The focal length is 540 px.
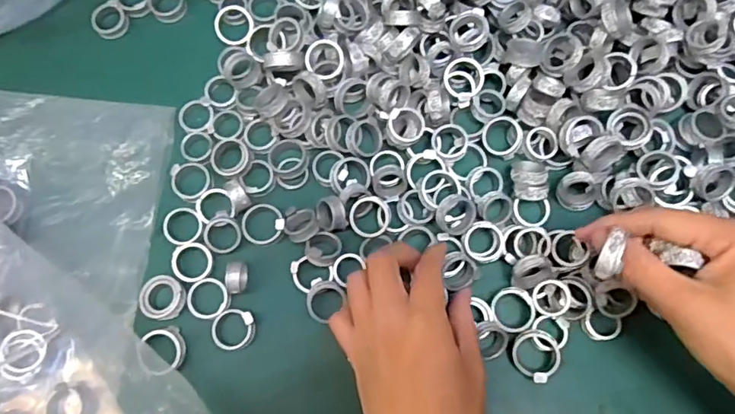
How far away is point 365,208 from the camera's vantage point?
357mm

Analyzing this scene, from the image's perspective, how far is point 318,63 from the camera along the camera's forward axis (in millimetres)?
374

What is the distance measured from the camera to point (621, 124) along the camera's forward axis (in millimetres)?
363

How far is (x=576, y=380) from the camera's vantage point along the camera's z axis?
0.334m

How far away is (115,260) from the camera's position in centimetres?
35.7

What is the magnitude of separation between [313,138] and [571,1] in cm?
21.0

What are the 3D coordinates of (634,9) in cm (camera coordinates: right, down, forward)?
(18.7, -13.8, 37.5)

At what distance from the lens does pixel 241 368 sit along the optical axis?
13.20 inches

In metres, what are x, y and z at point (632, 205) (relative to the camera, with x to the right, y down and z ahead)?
(0.171, -0.001, 0.347)

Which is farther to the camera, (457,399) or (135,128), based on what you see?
(135,128)

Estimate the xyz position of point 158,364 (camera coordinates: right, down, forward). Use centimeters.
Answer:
(-12.7, 9.6, 32.7)

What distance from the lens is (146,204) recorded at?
0.367 meters

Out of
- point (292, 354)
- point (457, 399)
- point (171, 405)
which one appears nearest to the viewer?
point (457, 399)

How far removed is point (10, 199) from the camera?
0.367 meters

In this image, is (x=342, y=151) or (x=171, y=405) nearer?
(x=171, y=405)

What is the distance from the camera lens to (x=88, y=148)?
0.372m

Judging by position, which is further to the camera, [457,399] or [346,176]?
[346,176]

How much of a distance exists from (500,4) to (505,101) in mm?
74

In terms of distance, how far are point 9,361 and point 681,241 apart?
1.262ft

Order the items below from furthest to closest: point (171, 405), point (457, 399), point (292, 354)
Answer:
point (292, 354) → point (171, 405) → point (457, 399)

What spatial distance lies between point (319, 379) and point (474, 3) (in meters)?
0.281

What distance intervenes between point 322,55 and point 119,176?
16.2 centimetres

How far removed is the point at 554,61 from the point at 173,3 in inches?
11.24
